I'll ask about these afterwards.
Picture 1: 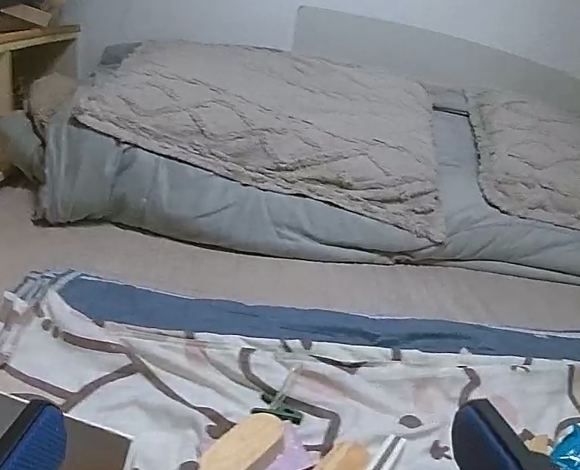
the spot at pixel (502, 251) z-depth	83.7 cm
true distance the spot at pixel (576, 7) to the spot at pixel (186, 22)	108.3 cm
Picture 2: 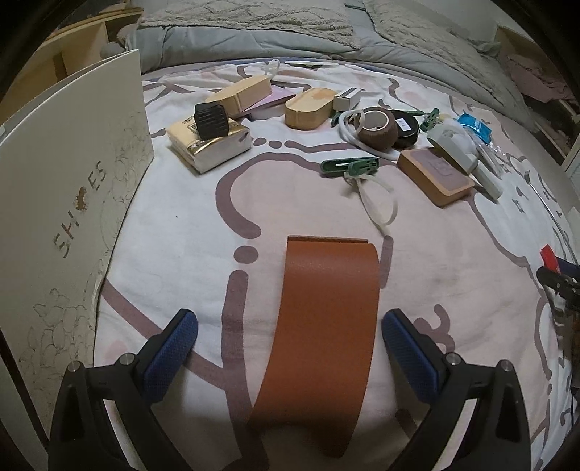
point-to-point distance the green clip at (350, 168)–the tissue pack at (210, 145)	10.7 cm
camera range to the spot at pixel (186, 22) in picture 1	105.9 cm
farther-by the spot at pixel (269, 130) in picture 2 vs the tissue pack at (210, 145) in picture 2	4.6 cm
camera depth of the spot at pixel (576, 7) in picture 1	102.7 cm
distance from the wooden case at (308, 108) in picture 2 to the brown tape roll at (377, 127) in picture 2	7.4 cm
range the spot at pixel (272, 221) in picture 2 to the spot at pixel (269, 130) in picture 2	11.7 cm
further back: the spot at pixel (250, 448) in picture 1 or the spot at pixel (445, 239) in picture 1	The spot at pixel (445, 239) in picture 1
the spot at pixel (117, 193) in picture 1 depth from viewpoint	72.7 cm
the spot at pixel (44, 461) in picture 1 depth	8.5 cm
